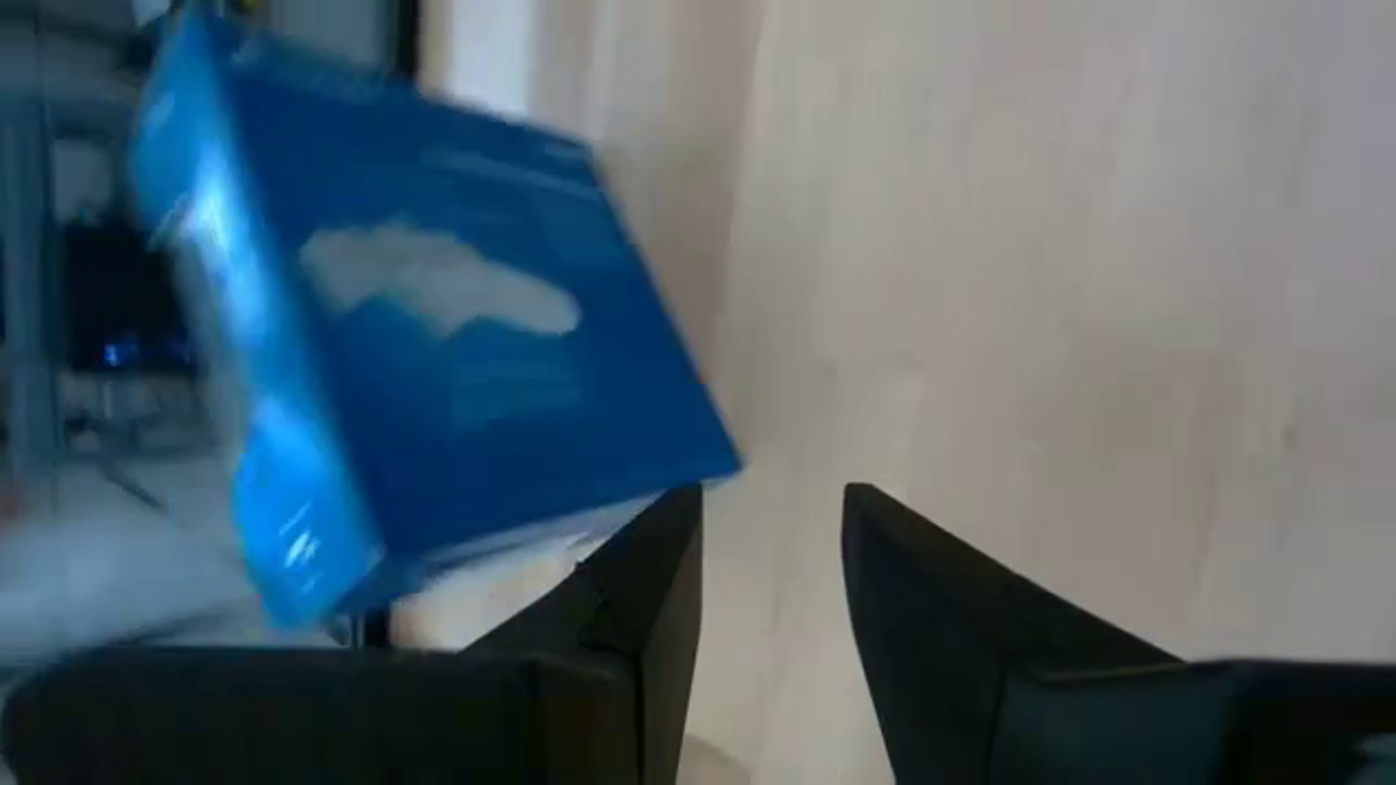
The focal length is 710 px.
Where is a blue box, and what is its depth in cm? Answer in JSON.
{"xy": [415, 373], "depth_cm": 21.5}
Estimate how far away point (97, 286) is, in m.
2.738
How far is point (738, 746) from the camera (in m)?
0.318
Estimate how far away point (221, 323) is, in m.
0.212
